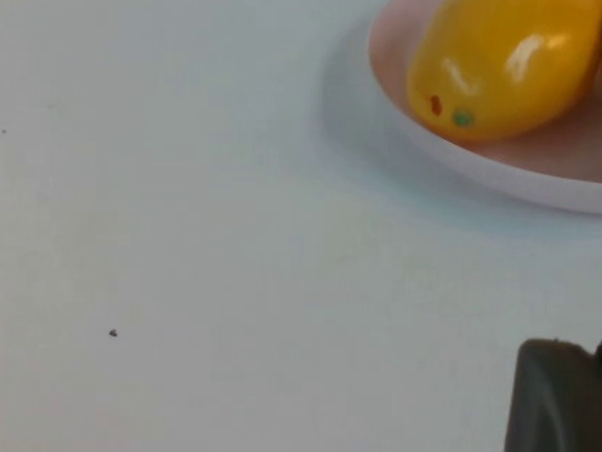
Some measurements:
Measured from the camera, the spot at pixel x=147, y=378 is 27 centimeters away.
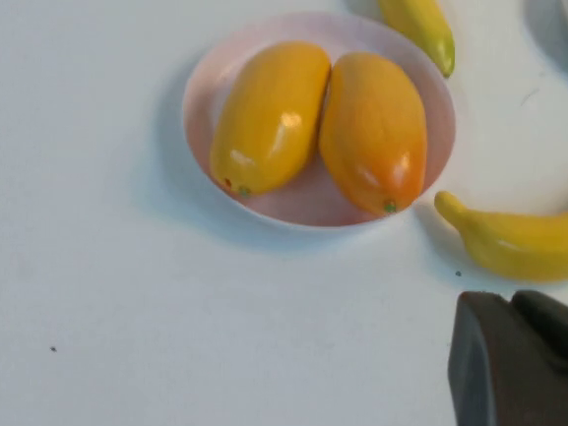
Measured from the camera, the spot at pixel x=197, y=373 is 34 centimeters away.
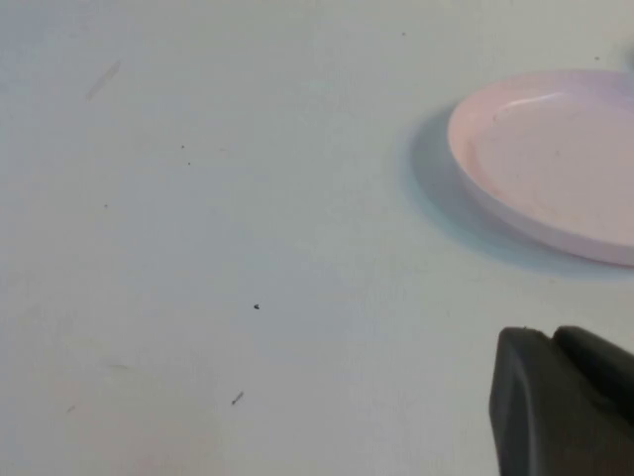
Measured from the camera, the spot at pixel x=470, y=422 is 24 centimeters away.
